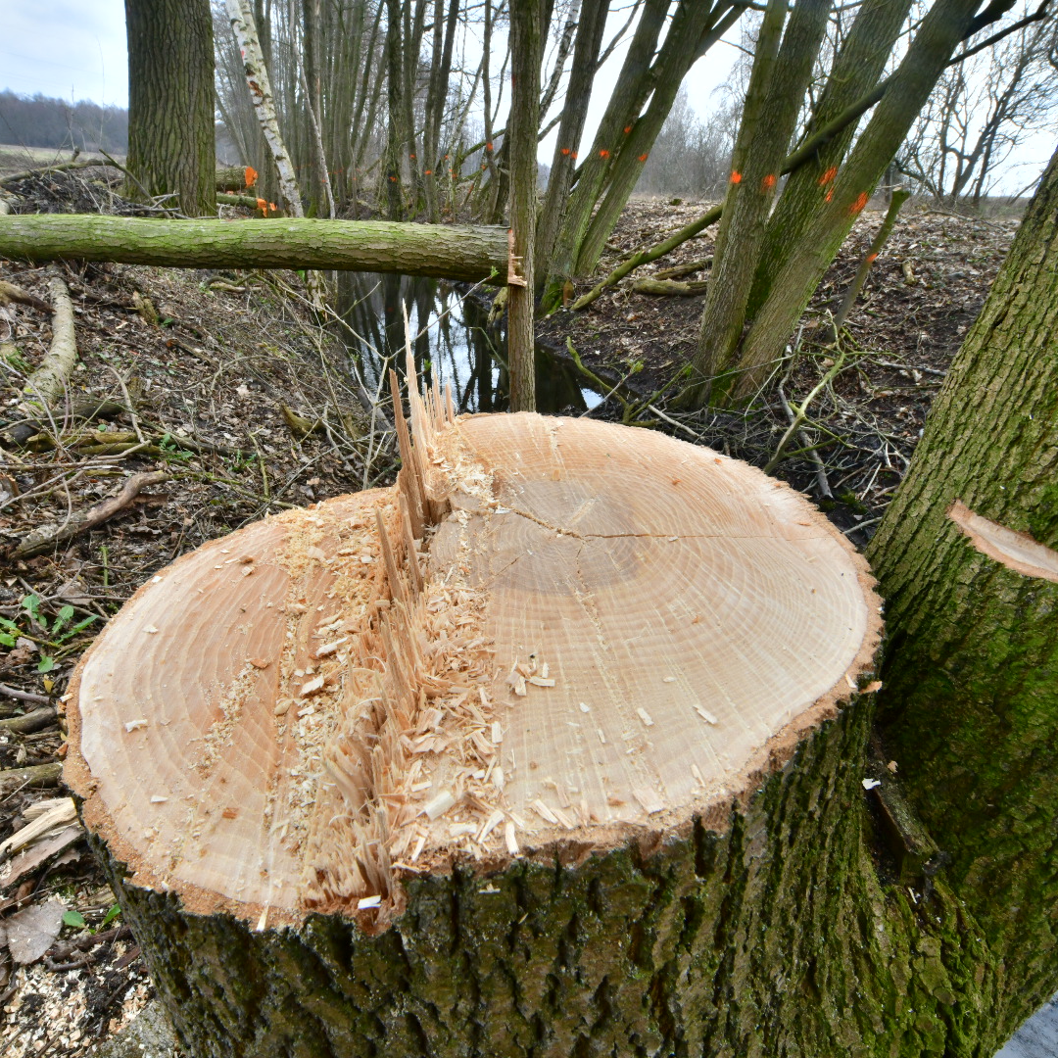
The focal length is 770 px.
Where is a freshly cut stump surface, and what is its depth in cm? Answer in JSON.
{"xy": [467, 671], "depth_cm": 53.3}
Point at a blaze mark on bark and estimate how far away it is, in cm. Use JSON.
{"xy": [1030, 553], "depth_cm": 58.4}
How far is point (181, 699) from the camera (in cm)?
57.7
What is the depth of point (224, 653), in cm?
60.7
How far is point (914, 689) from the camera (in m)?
0.646
